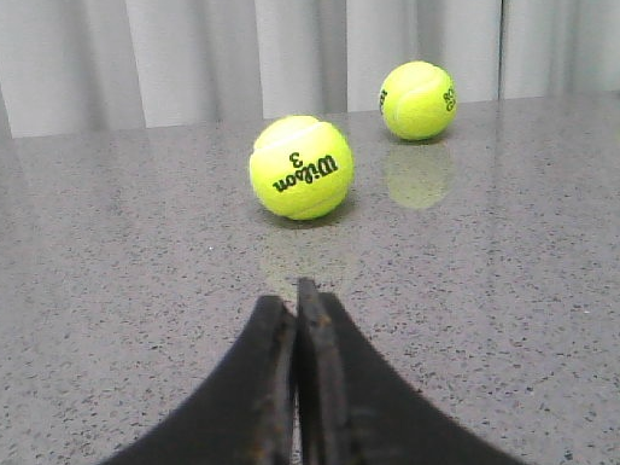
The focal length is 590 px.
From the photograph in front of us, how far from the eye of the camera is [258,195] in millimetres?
392

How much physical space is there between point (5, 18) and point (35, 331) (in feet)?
1.530

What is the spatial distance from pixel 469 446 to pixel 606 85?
690 mm

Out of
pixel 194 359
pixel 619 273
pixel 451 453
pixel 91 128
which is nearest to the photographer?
pixel 451 453

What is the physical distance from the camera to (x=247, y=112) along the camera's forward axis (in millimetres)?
674

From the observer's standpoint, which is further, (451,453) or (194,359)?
(194,359)

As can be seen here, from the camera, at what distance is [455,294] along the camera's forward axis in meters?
0.303

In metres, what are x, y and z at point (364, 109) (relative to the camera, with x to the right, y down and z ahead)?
(0.062, -0.139, 0.661)

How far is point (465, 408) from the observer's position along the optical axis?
230 millimetres

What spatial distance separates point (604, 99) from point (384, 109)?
0.789 feet

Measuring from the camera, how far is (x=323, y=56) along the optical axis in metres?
0.643

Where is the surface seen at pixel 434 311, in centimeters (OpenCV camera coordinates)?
(6.0, 3.8, 29.1)

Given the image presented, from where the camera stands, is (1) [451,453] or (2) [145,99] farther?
(2) [145,99]

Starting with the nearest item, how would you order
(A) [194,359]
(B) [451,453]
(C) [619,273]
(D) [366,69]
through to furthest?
(B) [451,453]
(A) [194,359]
(C) [619,273]
(D) [366,69]

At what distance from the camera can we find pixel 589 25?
2.096 ft

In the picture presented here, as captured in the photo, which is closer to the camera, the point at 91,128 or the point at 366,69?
the point at 366,69

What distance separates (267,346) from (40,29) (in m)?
0.657

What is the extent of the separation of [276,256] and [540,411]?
6.95 inches

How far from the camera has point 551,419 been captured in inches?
8.74

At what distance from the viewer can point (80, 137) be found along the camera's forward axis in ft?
2.255

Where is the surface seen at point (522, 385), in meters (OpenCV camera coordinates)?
(0.083, 0.060, 0.239)

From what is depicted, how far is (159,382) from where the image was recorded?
0.261 meters

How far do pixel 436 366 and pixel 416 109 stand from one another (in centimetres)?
30.1
